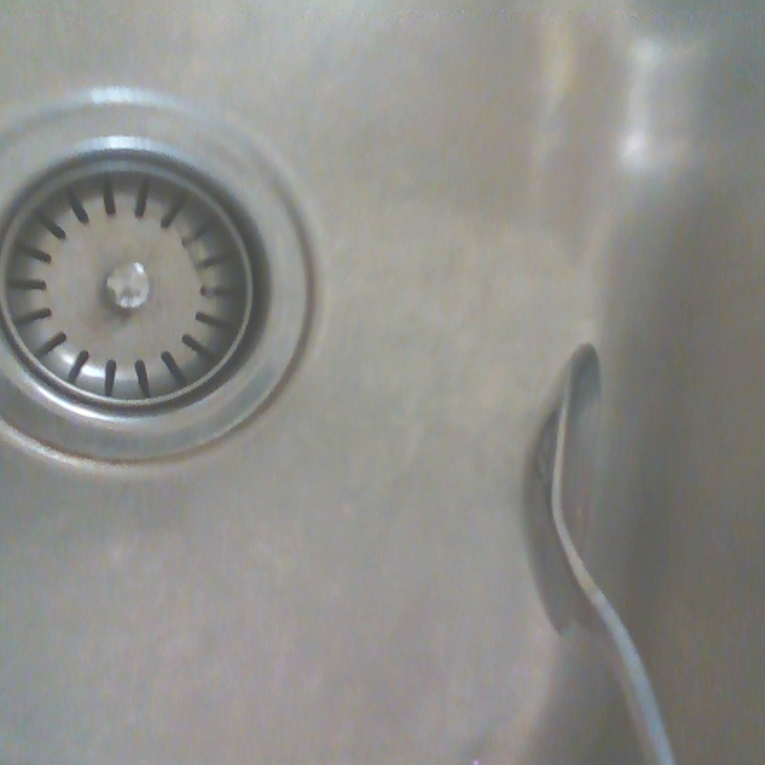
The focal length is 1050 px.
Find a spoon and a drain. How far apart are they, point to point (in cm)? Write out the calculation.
Spoon: pixel (582, 404), depth ≈ 36.3 cm
Drain: pixel (125, 284), depth ≈ 33.7 cm
Gap in the image plane ≈ 15.6 cm
Depth gap = 36.3 - 33.7 = 2.6 cm
Straight-line distance = √(gap in the image plane² + depth gap²) = √(15.6² + 2.6²) = 15.8 cm
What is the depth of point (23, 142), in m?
0.315
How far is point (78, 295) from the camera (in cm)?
33.5
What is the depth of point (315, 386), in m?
0.341
